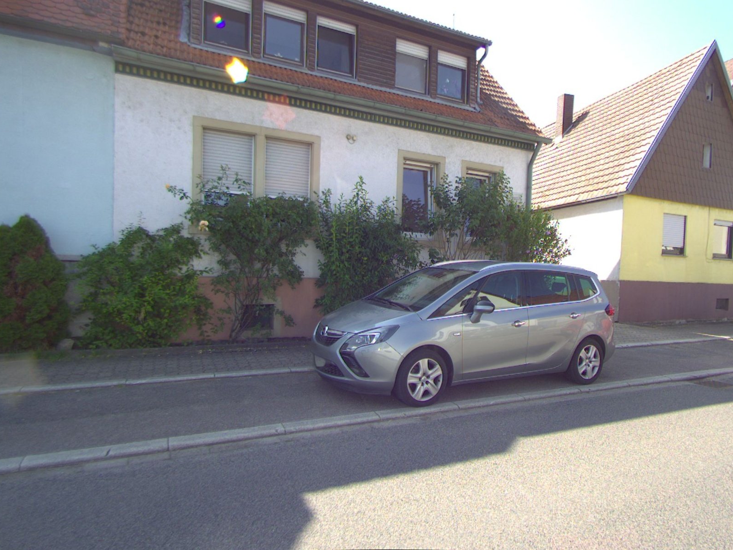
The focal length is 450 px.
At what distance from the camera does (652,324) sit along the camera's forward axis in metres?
11.9

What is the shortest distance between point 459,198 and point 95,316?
6698 millimetres

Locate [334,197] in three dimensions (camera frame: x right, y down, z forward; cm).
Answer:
(-62, -148, 909)

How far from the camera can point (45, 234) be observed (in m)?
7.27

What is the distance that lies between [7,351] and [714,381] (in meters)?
10.2

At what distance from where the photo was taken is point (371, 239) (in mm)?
8417

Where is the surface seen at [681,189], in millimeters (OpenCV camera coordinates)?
(9819, -2541, 13481)

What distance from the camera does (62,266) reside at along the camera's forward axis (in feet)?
23.8

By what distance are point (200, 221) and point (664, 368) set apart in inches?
303

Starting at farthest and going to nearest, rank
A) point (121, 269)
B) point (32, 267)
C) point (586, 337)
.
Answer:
point (121, 269)
point (32, 267)
point (586, 337)

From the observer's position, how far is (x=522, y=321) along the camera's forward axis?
18.6ft

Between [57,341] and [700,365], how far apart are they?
33.8ft

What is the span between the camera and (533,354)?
580cm

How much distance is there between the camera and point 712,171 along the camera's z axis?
46.4 ft

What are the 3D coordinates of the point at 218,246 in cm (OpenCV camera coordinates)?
(-240, -44, 751)

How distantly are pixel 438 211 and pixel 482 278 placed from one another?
4.78 m

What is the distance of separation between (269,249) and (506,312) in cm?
453

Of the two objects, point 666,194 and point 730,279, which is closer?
point 666,194

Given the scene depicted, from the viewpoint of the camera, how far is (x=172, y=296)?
7.43m

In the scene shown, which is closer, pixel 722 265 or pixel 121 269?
pixel 121 269

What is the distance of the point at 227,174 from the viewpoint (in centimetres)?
845

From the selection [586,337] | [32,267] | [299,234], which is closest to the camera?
[586,337]
